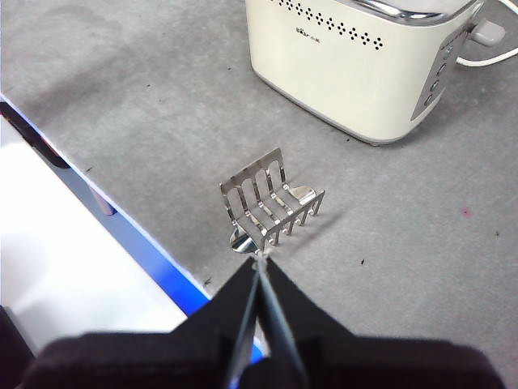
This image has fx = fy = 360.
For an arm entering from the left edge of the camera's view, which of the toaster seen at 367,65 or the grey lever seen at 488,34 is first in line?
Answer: the toaster
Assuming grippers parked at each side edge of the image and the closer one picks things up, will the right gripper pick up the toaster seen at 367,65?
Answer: yes
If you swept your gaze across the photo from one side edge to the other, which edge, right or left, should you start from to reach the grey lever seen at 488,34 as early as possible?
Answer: right
